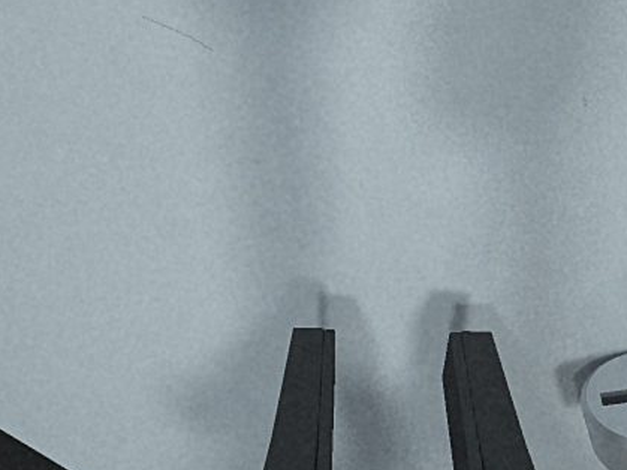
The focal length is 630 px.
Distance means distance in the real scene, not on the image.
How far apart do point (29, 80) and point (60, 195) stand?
3.1cm

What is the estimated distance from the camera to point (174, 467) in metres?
0.22

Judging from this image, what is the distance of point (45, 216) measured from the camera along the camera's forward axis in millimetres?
170

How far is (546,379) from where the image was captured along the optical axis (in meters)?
0.17

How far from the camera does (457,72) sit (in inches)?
5.05

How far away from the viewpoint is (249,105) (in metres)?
0.14

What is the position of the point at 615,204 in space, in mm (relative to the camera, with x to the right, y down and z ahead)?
(66, -7, 137)

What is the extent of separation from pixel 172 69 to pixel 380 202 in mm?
56

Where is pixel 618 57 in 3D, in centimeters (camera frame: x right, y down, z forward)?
(5.9, -3.4, 12.0)

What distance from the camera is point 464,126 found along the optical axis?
0.13 meters

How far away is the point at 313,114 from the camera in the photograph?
13.9 centimetres

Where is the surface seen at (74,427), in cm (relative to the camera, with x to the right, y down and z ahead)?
(-8.1, 6.5, 21.8)

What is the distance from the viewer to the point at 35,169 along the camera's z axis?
163 millimetres

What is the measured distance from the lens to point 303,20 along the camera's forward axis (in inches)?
5.07
